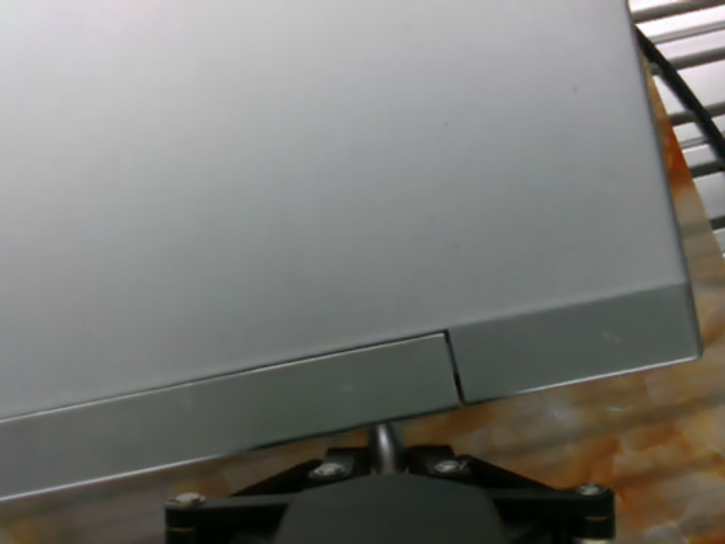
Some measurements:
1. please estimate depth for the spot at pixel x=358, y=145
(Unit: centimetres) Roughly is fine.
22
2. Which one's further back, the spot at pixel x=576, y=153 or the spot at pixel x=626, y=432?
spot at pixel x=626, y=432
3. The spot at pixel x=465, y=68 is how far from the camera in centimetres? Roughly is fine.
22
4. quick q: the spot at pixel x=246, y=434 under 44 centimeters from the cam? Answer yes or no.
yes
5. Tell me the distance between the spot at pixel x=358, y=145 and the spot at pixel x=591, y=162. (Unit: centimetres) Roughly is fine.
7
6. is the spot at pixel x=27, y=301 further away than 9.2 centimeters from cam
Answer yes or no.
yes
7. How far does the spot at pixel x=591, y=162 lie from the point of view of this shot in centimetres? Roughly is fine.
22
